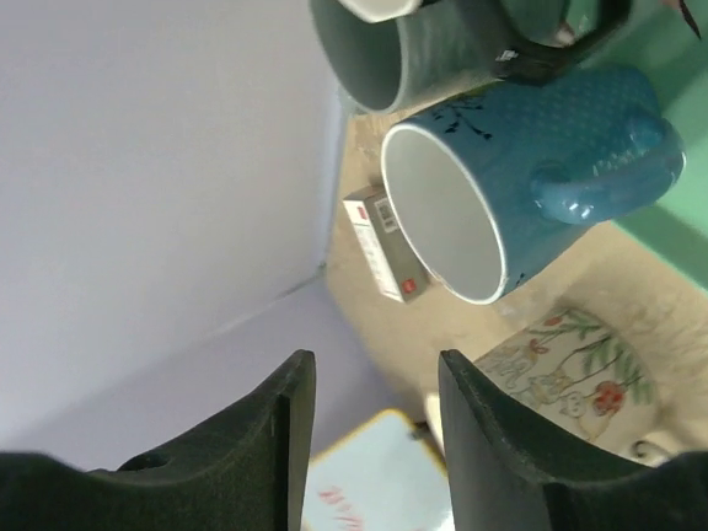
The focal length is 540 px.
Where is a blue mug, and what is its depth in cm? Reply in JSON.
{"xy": [523, 162], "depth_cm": 18.5}
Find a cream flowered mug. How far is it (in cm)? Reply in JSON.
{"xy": [566, 368], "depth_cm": 31.8}
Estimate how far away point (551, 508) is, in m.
0.051
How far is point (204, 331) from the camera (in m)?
0.916
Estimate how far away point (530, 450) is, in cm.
7.8
